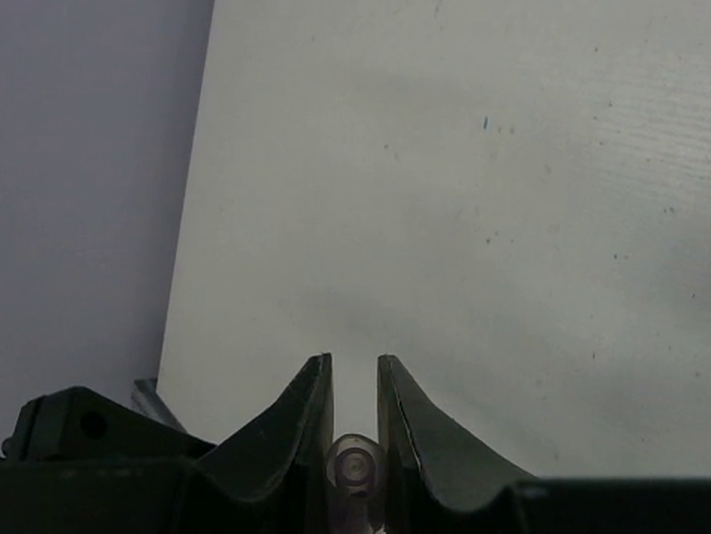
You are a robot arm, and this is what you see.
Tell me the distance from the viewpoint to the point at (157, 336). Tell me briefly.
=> Roughly 68.2 cm from the viewpoint.
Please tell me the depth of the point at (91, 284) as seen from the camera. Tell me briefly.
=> Looks like 61.6 cm.
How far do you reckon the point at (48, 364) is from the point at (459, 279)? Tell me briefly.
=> Somewhere around 48.6 cm.
